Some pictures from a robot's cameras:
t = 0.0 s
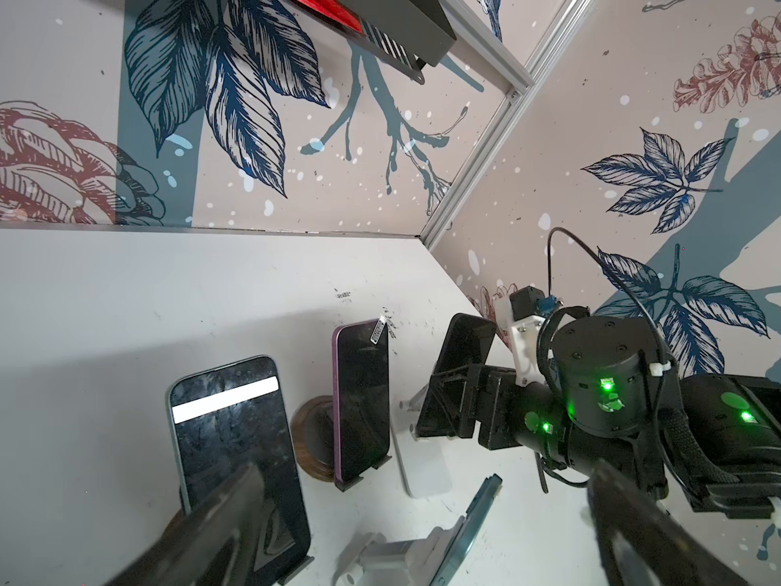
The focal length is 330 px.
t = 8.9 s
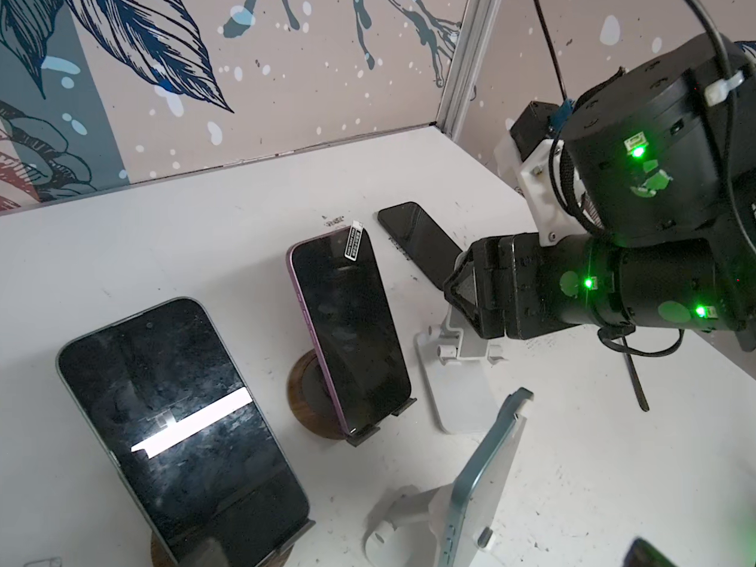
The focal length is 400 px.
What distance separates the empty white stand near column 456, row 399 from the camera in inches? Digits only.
16
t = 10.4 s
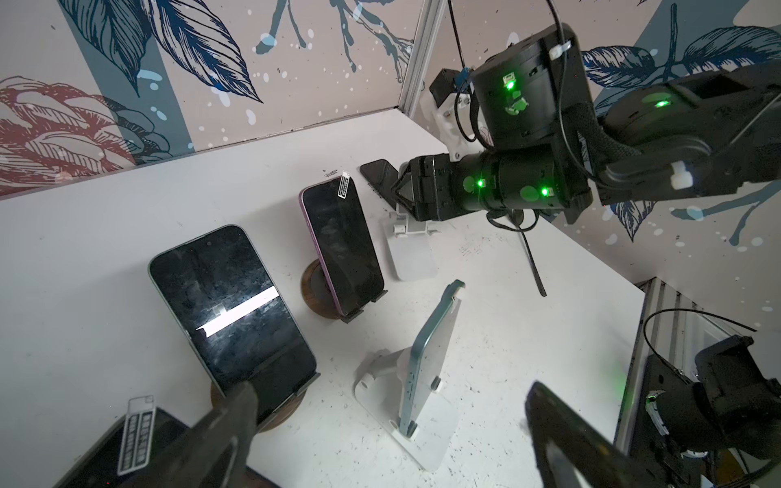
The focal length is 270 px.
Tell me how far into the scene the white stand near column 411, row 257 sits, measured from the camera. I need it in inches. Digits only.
18
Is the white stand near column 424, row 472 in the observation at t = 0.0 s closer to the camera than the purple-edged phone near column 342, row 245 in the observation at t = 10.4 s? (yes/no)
No
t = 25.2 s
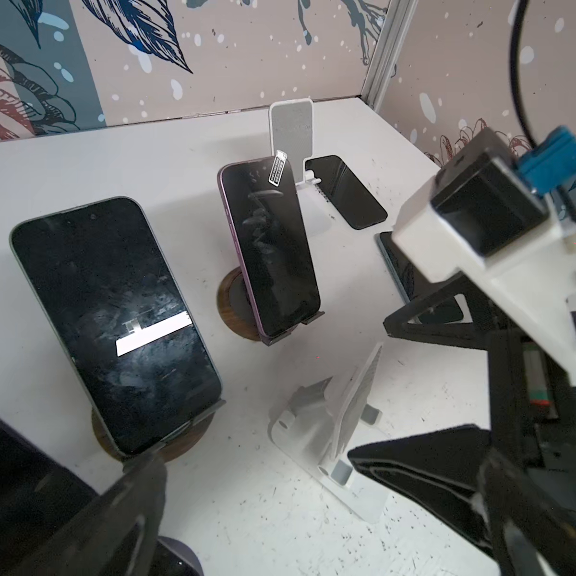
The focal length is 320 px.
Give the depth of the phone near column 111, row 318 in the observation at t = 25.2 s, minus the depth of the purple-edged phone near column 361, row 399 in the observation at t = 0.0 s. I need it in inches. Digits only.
-5
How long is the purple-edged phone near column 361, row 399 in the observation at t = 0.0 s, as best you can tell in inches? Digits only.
6
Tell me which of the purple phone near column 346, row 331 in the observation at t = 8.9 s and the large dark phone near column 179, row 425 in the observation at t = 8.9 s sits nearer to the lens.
large dark phone
